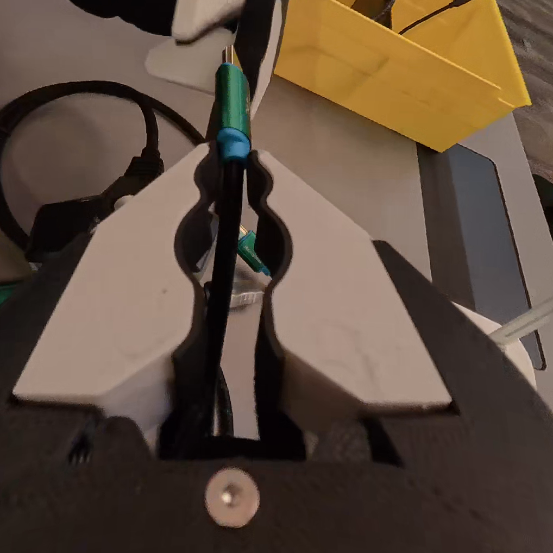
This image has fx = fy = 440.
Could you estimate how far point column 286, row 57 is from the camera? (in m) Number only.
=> 0.403
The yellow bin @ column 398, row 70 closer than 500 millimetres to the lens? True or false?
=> true
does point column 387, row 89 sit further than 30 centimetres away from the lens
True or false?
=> true
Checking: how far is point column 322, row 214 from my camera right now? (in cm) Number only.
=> 10.3
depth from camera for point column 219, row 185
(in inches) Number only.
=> 5.0
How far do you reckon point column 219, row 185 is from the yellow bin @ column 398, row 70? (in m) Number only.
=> 0.350
